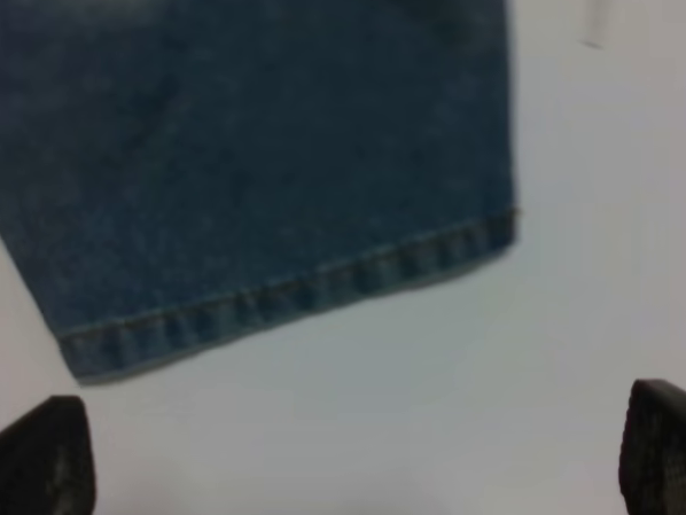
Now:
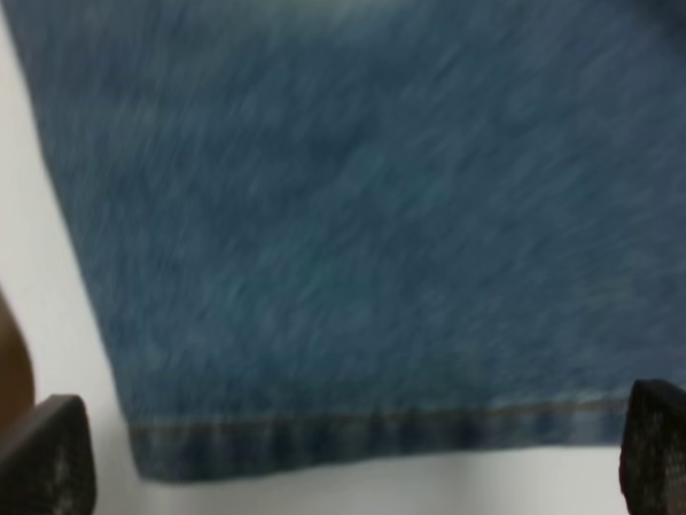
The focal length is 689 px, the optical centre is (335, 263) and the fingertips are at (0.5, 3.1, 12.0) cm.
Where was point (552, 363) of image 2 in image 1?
[351, 230]
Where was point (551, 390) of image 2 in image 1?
[358, 251]
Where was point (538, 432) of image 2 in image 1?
[358, 285]
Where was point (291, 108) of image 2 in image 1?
[117, 77]
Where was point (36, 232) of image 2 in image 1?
out of view
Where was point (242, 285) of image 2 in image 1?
[115, 217]
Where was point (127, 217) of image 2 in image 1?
[21, 180]
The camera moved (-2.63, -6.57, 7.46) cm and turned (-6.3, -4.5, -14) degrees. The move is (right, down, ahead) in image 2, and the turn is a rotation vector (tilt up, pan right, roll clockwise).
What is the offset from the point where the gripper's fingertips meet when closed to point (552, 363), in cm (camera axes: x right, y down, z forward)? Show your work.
Match in image 1: (351, 230)
Lens distortion: small
Corrected for the turn = (351, 230) rotated by (6.3, 4.5, 14) degrees = (422, 165)
Disparity in y = 165 − 363 = -198 px
Pixels from centre = 165 − 263 = -98 px
Depth = (focal length × move down − pixels from centre × move ahead) / disparity = (689 × (-6.57) − (-98) × 7.46) / (-198) = (-4526.73 − (-731.08)) / (-198) = -3795.65 / (-198) = 19.2 cm
Right of the camera = (x − centre x) × depth / focal length = (552 − 335) × 19.2 / 689 = 6.0 cm
Down from the camera = (y − centre y) × depth / focal length = (363 − 263) × 19.2 / 689 = 2.8 cm
From the fingertips = (right, down, depth) − fingertips = (6.0, 2.8, 19.2) − (0.5, 3.1, 12.0) = (5.5, -0.3, 7.2) cm
Would closing now pinch that exact spot? no
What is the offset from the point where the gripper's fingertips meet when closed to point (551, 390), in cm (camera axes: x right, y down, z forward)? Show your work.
Match in image 1: (358, 251)
Lens distortion: small
Corrected for the turn = (358, 251) rotated by (6.3, 4.5, 14) degrees = (424, 188)
Disparity in y = 188 − 390 = -202 px
Pixels from centre = 188 − 263 = -75 px
Depth = (focal length × move down − pixels from centre × move ahead) / disparity = (689 × (-6.57) − (-75) × 7.46) / (-202) = (-4526.73 − (-559.5)) / (-202) = -3967.23 / (-202) = 19.6 cm
Right of the camera = (x − centre x) × depth / focal length = (551 − 335) × 19.6 / 689 = 6.1 cm
Down from the camera = (y − centre y) × depth / focal length = (390 − 263) × 19.6 / 689 = 3.6 cm
From the fingertips = (right, down, depth) − fingertips = (6.1, 3.6, 19.6) − (0.5, 3.1, 12.0) = (5.6, 0.5, 7.6) cm
Would closing now pinch that exact spot? no
